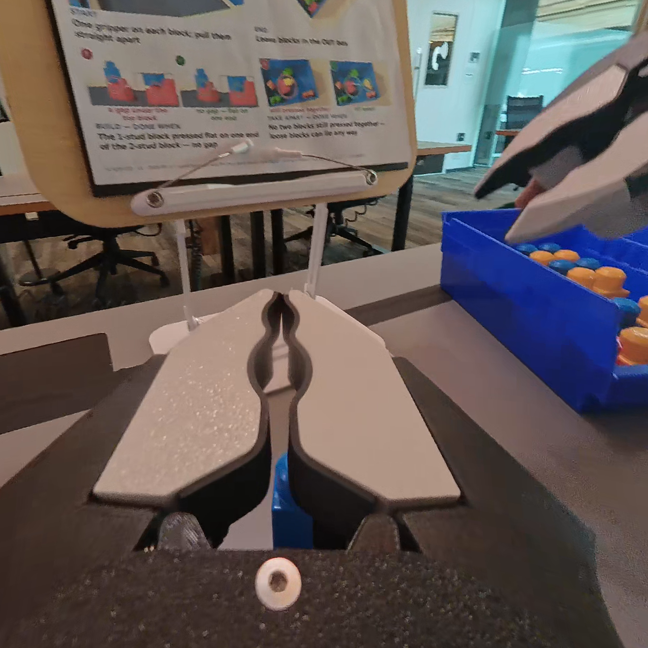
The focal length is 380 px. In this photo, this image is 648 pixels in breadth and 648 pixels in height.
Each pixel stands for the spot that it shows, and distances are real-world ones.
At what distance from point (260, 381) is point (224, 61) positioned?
0.975 ft

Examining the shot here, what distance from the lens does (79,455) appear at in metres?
0.065

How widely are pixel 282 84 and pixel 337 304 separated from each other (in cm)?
26.0

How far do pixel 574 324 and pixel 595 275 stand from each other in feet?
0.564

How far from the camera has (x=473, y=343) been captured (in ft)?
1.410

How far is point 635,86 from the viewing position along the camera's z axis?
229 millimetres

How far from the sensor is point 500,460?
74 millimetres

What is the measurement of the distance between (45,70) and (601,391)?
45.5 centimetres

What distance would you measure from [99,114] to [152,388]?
0.264m

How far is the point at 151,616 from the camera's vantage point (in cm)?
4.4

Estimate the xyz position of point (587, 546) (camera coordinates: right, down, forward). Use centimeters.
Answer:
(14.3, 12.3, 22.7)

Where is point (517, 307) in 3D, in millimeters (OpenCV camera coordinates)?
(185, -17, 392)

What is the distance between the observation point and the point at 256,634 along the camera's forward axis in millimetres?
44

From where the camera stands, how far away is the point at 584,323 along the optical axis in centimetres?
31.3

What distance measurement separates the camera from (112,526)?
0.182 feet

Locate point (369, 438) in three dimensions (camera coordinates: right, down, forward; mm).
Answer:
(8, 22, 76)

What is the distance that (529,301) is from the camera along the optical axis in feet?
1.227
